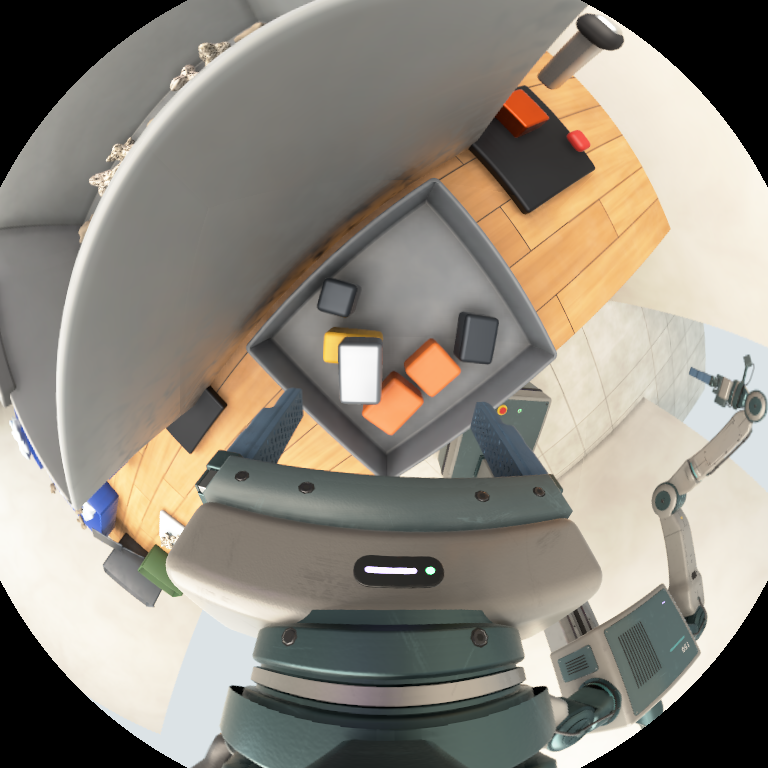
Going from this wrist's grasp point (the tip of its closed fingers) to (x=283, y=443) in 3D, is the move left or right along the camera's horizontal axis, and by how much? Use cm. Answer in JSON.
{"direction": "left", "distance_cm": 5.6}

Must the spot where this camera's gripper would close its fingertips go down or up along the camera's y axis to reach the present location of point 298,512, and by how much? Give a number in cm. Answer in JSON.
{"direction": "down", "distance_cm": 1.6}

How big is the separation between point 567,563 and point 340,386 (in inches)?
13.05

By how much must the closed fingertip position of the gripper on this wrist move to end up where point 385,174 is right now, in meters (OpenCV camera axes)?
(-0.001, -0.272, 0.082)

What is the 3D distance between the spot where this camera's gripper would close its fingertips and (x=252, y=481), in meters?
0.107

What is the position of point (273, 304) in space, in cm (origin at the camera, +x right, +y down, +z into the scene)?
(-19.5, -14.0, 41.5)

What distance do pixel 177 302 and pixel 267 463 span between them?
7.05 inches

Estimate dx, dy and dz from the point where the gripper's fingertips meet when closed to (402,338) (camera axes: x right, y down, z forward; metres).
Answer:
(0.028, -0.094, 0.275)

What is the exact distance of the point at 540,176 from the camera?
0.303m

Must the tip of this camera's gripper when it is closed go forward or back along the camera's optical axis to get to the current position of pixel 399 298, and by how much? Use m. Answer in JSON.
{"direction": "forward", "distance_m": 0.251}

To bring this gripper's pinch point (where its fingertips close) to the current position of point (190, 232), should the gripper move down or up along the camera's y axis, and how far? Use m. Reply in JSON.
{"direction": "up", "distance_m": 0.108}

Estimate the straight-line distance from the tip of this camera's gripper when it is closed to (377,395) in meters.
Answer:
0.195

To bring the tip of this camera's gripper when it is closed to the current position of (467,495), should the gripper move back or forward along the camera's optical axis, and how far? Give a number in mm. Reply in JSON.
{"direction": "back", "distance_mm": 95}

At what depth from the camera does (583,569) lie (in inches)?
1.52

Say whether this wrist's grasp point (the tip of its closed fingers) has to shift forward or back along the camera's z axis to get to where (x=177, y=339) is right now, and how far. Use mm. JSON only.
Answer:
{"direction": "forward", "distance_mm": 39}

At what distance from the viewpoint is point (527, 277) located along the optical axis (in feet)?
1.318

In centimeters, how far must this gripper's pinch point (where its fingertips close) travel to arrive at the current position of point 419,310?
29.8

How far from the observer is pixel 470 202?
0.356 metres

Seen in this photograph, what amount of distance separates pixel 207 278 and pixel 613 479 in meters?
2.072

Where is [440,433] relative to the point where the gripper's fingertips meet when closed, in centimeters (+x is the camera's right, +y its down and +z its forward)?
(9.7, 7.2, 28.4)
